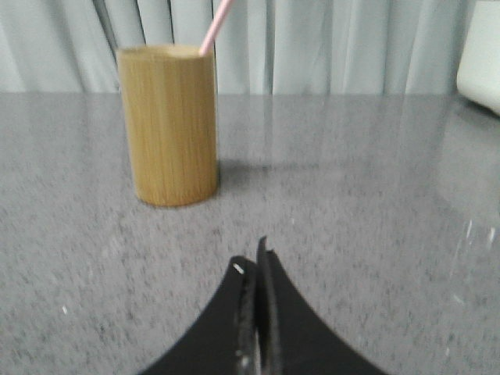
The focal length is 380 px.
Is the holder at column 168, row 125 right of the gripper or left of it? I'm going with left.
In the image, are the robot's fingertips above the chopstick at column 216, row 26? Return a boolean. False.
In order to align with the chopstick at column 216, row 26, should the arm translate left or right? Confirmed: left.
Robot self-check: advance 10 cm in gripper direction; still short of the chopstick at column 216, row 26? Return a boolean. true
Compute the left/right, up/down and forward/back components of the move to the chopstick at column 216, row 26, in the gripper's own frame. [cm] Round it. Shift 3 cm to the left, 8 cm up and 25 cm forward.
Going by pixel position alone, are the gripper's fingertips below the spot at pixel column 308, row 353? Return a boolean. False.
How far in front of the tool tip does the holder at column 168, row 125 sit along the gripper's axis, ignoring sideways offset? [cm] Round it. Looks like 22 cm.
